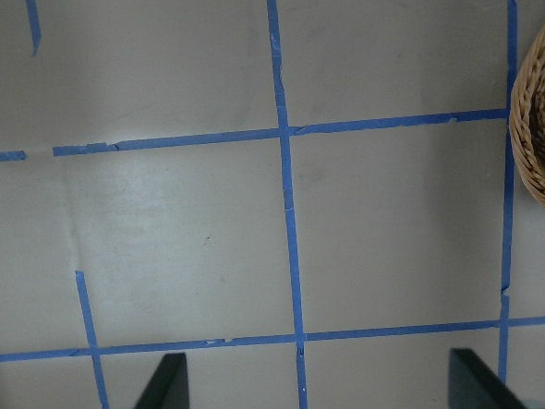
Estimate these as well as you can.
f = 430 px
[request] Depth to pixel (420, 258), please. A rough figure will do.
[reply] 0.47 m.
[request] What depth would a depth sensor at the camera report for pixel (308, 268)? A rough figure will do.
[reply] 0.48 m.
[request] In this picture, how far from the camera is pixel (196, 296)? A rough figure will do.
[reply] 0.49 m.
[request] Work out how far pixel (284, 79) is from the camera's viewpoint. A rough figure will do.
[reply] 0.44 m.
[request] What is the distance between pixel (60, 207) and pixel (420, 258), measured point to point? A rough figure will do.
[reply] 0.40 m.
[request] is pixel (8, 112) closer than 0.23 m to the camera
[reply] No.
